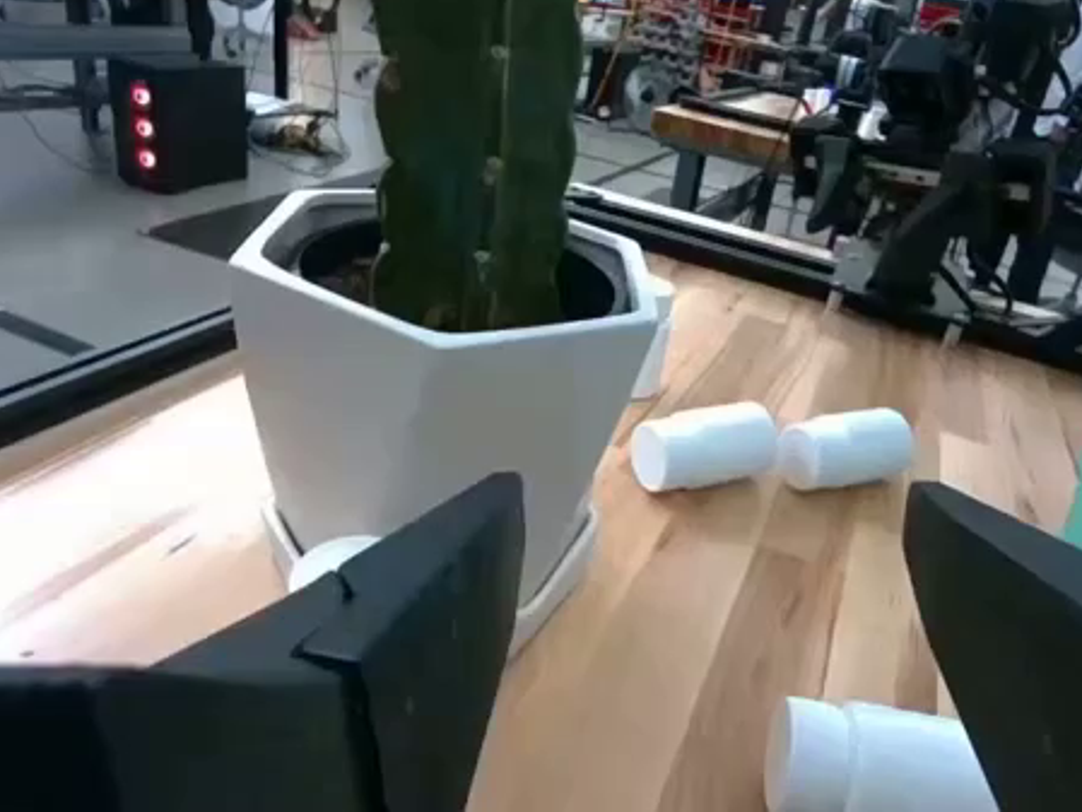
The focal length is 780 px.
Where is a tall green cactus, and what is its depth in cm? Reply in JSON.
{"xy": [471, 1], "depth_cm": 20.7}
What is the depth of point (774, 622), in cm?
33.4
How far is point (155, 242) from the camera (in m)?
2.693
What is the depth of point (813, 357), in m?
0.609
